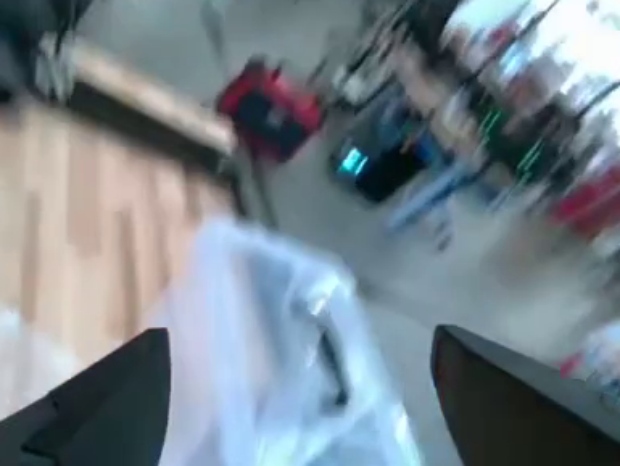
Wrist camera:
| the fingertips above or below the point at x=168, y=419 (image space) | above |
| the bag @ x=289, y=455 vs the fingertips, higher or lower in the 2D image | lower |
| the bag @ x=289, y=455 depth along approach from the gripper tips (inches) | 7.5 |
